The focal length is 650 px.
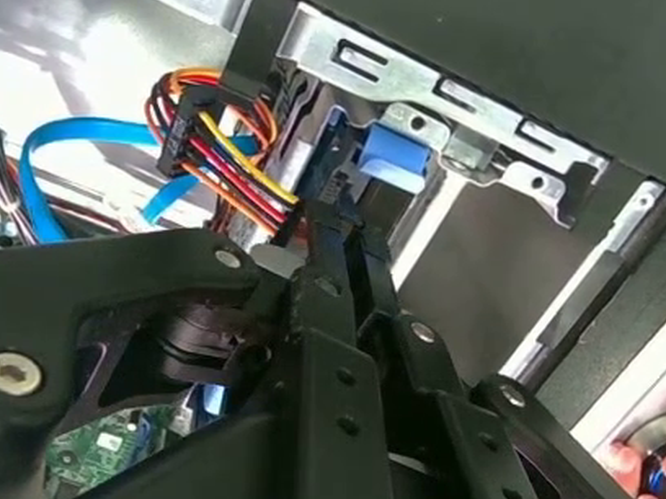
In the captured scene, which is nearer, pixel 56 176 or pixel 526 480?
pixel 526 480

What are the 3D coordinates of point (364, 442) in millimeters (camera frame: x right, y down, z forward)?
(4, 24, 80)

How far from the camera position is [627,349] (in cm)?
17.7

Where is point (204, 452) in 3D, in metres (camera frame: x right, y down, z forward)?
(-0.015, 0.024, 0.075)

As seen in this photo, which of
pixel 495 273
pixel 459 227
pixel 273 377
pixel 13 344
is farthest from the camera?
pixel 459 227

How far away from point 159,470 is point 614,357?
14.4 cm

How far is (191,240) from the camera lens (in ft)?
0.357

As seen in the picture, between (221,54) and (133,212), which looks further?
(221,54)

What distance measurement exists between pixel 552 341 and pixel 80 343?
0.446ft

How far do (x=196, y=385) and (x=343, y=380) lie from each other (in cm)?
4.1

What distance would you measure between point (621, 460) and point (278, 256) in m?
0.377

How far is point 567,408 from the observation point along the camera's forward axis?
18.4cm

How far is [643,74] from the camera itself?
0.479 feet

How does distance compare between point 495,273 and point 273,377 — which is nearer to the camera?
point 273,377

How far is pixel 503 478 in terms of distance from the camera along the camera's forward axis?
0.283 ft

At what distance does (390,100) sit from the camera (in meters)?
0.148

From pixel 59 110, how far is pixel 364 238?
218mm

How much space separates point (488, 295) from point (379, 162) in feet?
0.332

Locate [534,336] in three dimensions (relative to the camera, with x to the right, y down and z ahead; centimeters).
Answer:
(5.5, 2.4, 18.1)

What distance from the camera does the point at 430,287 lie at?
0.997 feet

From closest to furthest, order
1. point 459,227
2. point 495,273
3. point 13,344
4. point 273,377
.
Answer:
1. point 13,344
2. point 273,377
3. point 495,273
4. point 459,227

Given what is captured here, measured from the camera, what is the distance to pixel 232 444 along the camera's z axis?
0.079m

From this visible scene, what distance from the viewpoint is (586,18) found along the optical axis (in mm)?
140
